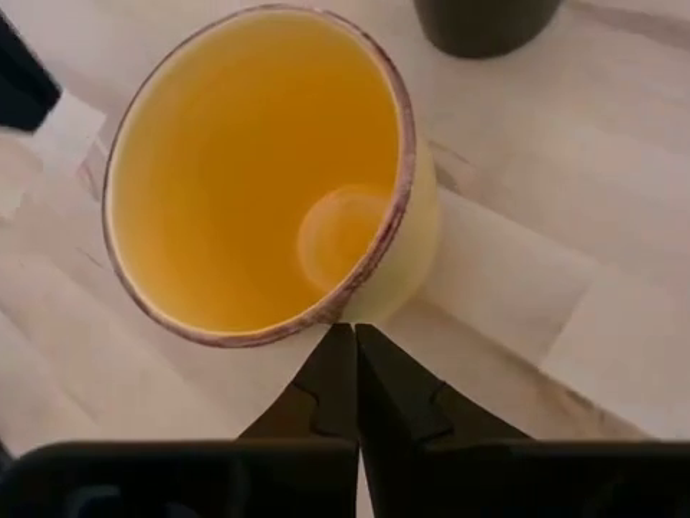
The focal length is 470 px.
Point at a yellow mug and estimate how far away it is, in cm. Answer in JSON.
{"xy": [269, 200], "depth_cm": 18.8}
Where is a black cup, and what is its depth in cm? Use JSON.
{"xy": [473, 28], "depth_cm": 18.1}
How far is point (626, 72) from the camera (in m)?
0.178
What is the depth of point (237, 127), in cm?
15.5
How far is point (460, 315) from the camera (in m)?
0.185
